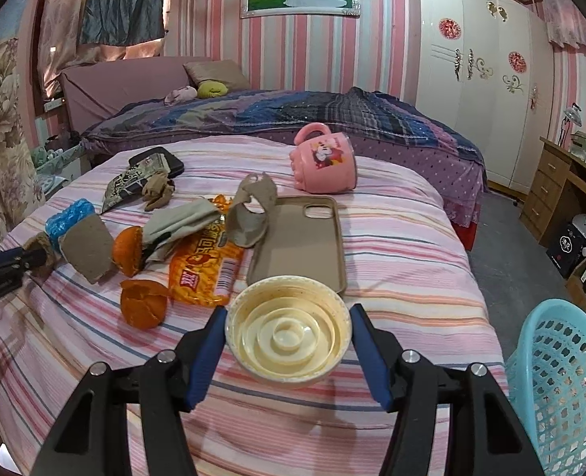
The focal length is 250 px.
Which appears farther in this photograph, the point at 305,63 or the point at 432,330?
the point at 305,63

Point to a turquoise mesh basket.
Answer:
[560, 378]

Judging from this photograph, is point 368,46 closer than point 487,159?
No

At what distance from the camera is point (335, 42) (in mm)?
1979

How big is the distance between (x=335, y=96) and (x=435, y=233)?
5.478 feet

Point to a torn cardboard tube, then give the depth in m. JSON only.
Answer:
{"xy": [252, 216], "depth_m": 0.225}

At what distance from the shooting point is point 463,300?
165 millimetres

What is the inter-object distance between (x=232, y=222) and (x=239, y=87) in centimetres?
259.1

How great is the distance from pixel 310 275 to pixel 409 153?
28.72 inches

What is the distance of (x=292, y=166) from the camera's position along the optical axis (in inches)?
11.89

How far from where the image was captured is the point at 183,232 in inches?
7.89

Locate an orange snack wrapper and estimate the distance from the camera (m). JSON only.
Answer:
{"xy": [206, 268], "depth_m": 0.187}

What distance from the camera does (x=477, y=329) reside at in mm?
144

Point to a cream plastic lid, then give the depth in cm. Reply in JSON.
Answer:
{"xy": [287, 336], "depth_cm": 11.1}

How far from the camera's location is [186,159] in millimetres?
396

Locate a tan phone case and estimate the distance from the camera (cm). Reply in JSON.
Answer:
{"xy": [298, 241], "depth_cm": 22.5}

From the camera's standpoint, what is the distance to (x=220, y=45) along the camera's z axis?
219.7cm

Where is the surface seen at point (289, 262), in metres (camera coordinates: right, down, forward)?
(-0.003, 0.020, 0.202)

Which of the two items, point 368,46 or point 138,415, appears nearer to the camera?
point 138,415

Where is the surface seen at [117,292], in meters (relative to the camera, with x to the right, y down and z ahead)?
(-0.147, 0.045, 0.167)

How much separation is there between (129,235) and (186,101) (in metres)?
1.73

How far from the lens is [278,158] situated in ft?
1.26
